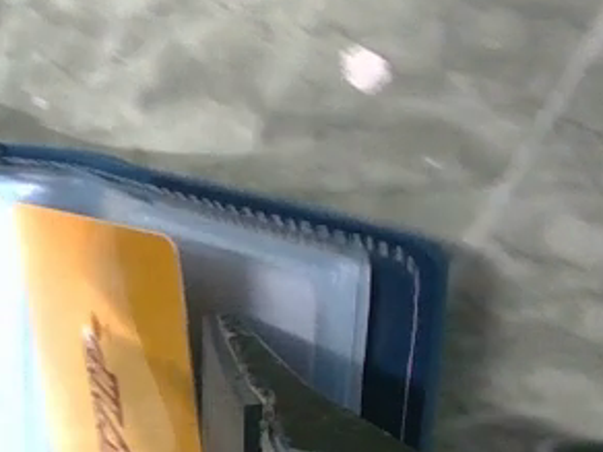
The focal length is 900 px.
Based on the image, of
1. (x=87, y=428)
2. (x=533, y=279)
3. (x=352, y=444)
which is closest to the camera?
(x=352, y=444)

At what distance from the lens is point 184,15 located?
0.520 feet

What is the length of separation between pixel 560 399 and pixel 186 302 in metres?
0.063

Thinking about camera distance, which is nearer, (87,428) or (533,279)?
(533,279)

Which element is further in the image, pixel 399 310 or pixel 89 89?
pixel 89 89

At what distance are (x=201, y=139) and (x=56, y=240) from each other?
3.3cm

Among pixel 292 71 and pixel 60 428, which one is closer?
pixel 292 71

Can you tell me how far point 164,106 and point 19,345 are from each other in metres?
0.058

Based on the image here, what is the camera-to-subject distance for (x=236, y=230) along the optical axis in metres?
0.155

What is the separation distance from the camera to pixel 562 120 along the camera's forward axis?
0.424ft

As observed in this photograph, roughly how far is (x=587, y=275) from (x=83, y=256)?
82mm

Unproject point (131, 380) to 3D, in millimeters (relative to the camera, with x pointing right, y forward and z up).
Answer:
(-31, 158, -28)

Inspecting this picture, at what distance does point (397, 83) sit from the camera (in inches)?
5.53

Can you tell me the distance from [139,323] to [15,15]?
74mm

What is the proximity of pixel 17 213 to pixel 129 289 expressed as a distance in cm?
3.1

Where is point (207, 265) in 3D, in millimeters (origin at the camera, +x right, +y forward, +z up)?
(-17, 158, -7)

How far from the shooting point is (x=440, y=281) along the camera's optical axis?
0.141 metres

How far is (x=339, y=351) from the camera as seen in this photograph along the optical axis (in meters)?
0.147

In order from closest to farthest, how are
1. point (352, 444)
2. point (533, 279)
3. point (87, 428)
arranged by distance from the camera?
point (352, 444) < point (533, 279) < point (87, 428)

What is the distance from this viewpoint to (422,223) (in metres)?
0.144

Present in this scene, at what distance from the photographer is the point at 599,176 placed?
0.128m

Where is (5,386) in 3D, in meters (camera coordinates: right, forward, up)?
(-0.063, 0.182, -0.034)

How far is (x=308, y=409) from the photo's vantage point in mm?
100
